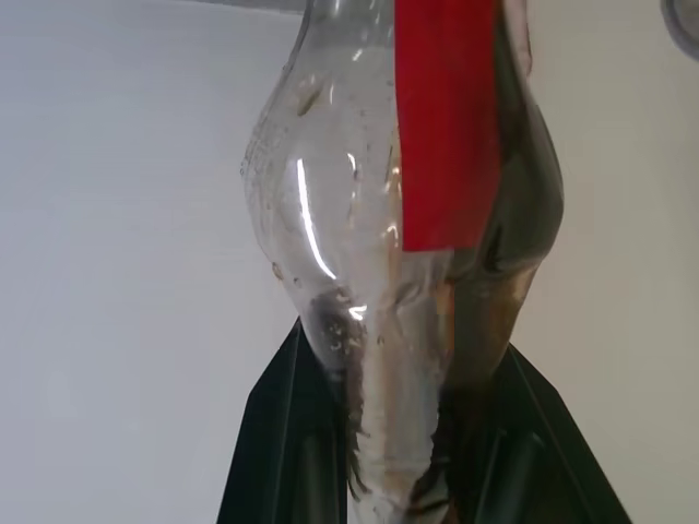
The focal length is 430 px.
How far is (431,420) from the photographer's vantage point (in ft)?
0.21

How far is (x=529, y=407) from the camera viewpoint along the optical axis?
0.07m

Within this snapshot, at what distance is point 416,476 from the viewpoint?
0.223 feet

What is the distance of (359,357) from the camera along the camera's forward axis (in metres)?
0.06

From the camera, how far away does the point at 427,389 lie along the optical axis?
0.06m

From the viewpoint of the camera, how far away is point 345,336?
0.207 ft

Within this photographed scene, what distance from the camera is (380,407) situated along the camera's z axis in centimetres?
6.4

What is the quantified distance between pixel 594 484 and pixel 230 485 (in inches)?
1.88

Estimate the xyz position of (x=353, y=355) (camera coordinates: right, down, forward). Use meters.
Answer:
(0.000, 0.013, 0.063)

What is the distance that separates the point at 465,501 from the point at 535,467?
14 millimetres

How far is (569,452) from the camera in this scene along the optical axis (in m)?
0.06

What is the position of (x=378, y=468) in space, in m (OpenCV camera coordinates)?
(0.004, 0.032, 0.068)

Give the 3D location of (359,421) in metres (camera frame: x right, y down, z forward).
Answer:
(0.001, 0.024, 0.066)

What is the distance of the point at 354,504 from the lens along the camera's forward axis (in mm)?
72

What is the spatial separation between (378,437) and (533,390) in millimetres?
25
